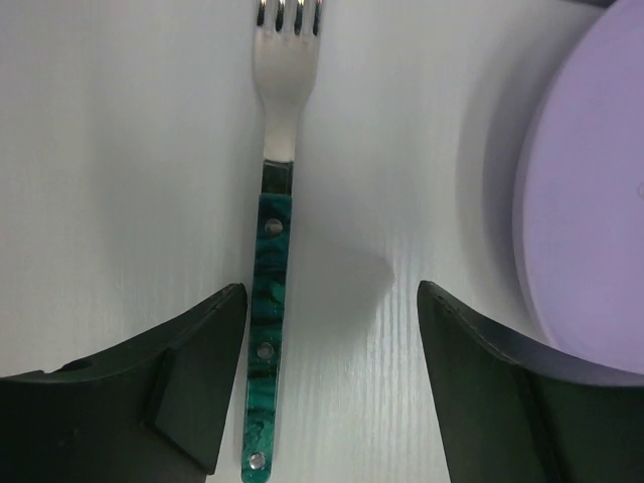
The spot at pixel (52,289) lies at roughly 5 inches from the camera.
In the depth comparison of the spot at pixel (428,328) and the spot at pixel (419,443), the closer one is the spot at pixel (428,328).
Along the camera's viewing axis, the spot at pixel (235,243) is 6 inches out.
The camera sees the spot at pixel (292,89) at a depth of 6 inches.
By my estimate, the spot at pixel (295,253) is 6 inches from the camera.
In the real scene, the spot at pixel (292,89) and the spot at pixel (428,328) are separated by 4 inches, point to point.
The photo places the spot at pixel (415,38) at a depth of 6 inches.
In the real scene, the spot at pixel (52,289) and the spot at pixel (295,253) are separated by 3 inches, point to point.
